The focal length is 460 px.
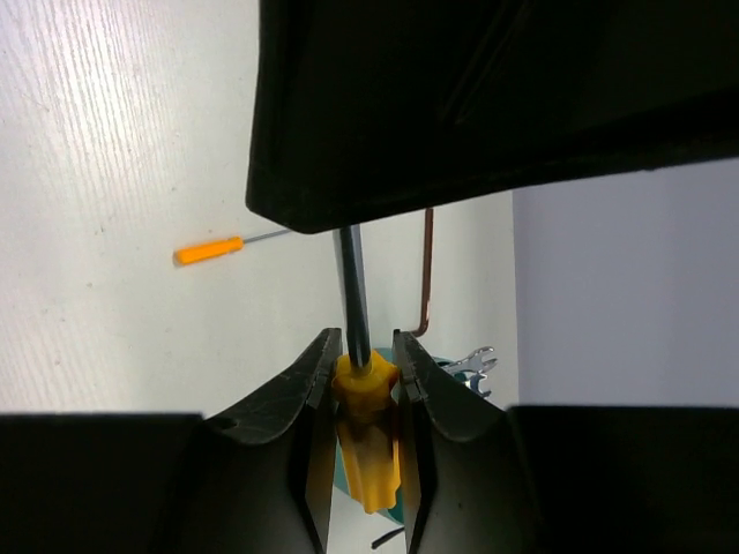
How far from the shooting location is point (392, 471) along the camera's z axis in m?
0.114

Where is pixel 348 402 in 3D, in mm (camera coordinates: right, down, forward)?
(-4, 29, 105)

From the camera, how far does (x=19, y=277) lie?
0.249 metres

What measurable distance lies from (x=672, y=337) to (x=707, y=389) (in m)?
0.080

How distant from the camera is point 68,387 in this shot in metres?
0.272

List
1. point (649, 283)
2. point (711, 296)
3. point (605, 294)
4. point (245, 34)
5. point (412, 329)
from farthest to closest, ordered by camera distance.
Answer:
point (605, 294)
point (649, 283)
point (711, 296)
point (412, 329)
point (245, 34)

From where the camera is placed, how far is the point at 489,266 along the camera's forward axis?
0.655 m

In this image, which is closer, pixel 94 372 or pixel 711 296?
pixel 94 372

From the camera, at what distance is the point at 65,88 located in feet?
0.849

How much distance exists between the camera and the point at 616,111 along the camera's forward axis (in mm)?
45

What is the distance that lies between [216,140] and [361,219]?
299mm

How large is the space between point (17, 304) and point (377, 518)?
417 mm

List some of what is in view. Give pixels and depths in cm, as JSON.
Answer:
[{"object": "yellow-handled screwdriver", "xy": [367, 433], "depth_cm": 10.7}, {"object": "brown bent rod", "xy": [427, 270], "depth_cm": 53.9}]

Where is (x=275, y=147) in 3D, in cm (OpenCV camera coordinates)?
(-1.2, -1.7, 6.2)

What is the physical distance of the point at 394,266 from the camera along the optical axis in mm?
495

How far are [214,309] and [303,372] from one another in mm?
257

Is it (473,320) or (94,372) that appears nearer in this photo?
(94,372)

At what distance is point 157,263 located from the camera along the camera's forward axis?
0.306 metres
